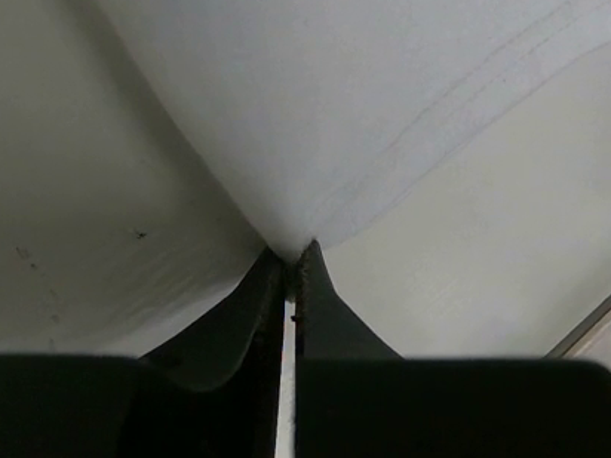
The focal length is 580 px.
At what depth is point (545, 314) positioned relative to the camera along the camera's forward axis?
320mm

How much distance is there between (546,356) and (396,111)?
0.905 ft

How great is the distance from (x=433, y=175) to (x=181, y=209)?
85 millimetres

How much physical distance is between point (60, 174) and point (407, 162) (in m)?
0.096

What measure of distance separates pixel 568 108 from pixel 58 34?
0.176 metres

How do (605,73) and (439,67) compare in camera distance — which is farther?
(605,73)

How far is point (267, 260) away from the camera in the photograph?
0.130m

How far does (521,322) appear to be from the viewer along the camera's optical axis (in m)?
0.302

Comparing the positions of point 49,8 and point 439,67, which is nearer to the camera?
point 49,8

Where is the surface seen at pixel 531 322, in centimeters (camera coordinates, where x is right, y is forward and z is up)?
(12.1, 31.2, -5.0)

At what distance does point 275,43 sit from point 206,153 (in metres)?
0.027

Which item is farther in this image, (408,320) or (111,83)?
(408,320)

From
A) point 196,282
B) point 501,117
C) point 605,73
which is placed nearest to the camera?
point 196,282

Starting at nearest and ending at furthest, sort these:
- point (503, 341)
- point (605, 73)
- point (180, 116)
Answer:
point (180, 116)
point (605, 73)
point (503, 341)

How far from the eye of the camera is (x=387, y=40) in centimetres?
13.4

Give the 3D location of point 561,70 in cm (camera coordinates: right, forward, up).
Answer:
(8.4, 18.4, 5.2)

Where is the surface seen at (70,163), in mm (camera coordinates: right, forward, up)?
(-42, 103, 12)

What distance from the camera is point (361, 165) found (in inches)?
6.10

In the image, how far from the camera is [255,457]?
0.068 metres

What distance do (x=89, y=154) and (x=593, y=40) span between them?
0.166 meters

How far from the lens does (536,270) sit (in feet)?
0.891

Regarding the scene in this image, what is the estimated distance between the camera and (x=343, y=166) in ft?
0.496

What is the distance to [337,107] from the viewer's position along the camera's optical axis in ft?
0.451
